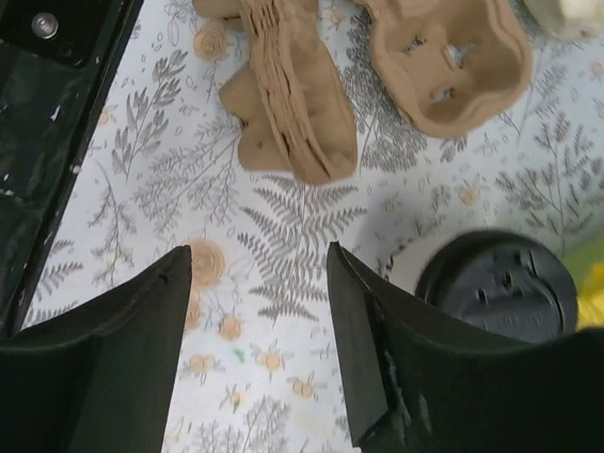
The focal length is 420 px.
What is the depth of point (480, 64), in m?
0.325
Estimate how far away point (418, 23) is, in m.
0.306
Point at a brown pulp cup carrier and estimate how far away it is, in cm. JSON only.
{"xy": [450, 52], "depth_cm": 33.2}
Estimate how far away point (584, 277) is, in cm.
25.9
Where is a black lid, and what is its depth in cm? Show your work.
Location: (498, 281)
Edges: (435, 257), (577, 310)
Apparent size = sqrt((577 - 435)^2 + (310 - 257)^2) = 152 px
Physical size: about 8.1 cm
Distance = focal length * physical size / apparent size = 420 * 8.1 / 152 = 22.4 cm
